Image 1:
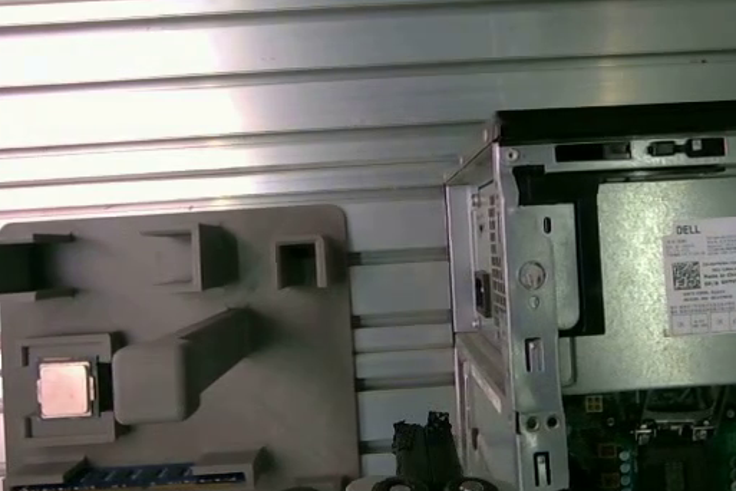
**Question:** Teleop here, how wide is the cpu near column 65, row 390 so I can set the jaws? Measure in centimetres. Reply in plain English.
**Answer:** The cpu near column 65, row 390 is roughly 3.3 cm across.

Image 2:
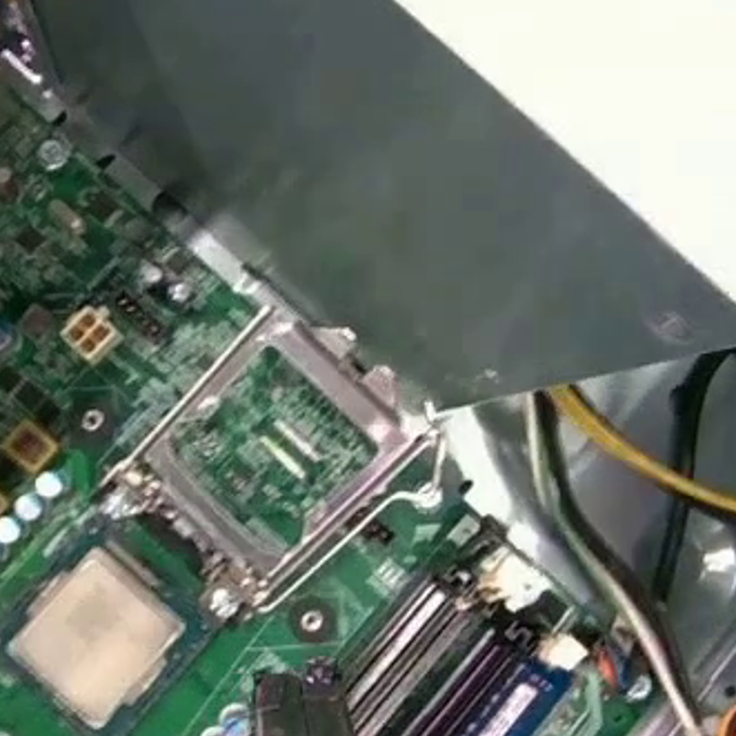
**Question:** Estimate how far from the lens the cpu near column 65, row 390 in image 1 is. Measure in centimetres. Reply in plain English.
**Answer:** The distance between the lens and the cpu near column 65, row 390 in image 1 is 33.8 cm.

